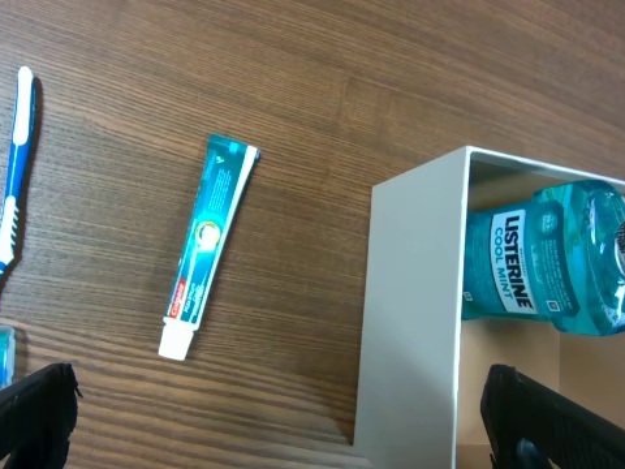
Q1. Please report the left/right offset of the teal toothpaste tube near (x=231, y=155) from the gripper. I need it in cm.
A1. 3.3 centimeters left, more or less.

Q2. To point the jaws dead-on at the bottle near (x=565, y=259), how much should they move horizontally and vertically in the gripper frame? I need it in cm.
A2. Move the gripper 13.5 centimeters right and 2.5 centimeters down.

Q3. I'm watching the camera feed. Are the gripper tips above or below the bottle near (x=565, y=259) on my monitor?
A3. The gripper tips appear below the bottle near (x=565, y=259) in the photo.

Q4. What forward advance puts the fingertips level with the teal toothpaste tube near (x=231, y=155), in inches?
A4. About 7.9 inches along the axis.

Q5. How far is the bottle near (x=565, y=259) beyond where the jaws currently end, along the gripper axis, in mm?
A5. Estimated 103 millimeters.

